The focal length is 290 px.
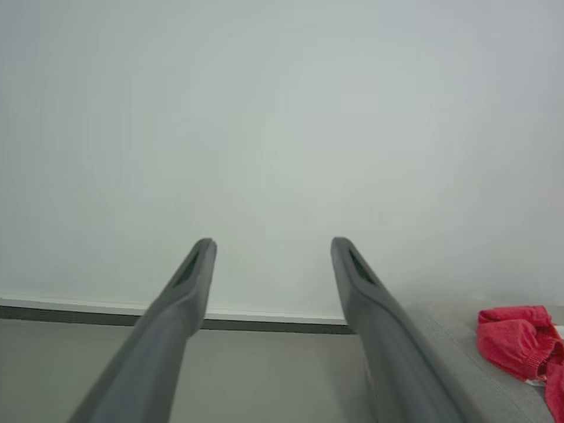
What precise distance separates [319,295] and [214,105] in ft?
1.97

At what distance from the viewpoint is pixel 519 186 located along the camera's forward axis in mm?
883

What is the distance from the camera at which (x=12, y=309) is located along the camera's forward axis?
1.984 feet

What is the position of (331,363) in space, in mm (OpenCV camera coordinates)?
(145, 447, 823)

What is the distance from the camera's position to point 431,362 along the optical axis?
0.199 feet

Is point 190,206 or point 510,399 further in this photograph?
point 190,206

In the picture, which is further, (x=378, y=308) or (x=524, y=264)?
(x=524, y=264)

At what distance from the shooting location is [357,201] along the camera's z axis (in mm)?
756

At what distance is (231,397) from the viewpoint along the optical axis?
637 mm

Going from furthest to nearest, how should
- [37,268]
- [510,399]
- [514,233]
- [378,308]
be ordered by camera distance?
[514,233], [37,268], [510,399], [378,308]

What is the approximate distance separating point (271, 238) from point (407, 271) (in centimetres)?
47.8

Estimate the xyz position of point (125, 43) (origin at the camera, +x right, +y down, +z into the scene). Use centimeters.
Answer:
(-27.3, -29.4, 48.7)

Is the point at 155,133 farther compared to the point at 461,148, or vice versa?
the point at 461,148

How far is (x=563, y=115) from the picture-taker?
811mm

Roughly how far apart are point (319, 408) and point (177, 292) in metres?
0.77

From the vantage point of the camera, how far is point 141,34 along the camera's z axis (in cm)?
48.8

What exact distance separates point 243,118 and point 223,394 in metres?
0.62

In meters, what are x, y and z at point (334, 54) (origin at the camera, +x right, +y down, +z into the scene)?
(0.106, -0.317, 0.594)

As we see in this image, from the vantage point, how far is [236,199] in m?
0.66

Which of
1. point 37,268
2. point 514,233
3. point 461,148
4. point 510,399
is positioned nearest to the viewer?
point 510,399

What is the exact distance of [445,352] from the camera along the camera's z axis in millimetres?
538

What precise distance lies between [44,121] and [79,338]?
0.50 metres

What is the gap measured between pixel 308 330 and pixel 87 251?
2.189 feet
